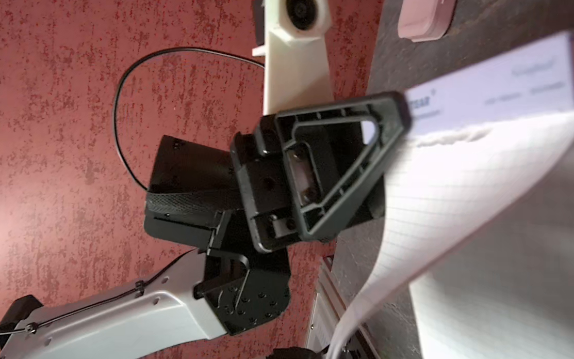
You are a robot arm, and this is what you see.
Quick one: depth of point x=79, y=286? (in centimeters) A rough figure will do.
67 cm
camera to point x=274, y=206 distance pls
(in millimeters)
190 mm
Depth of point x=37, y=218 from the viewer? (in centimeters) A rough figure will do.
64 cm
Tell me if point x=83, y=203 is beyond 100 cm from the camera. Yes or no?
No
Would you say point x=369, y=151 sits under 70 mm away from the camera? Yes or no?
No
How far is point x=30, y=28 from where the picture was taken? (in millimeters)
577 mm
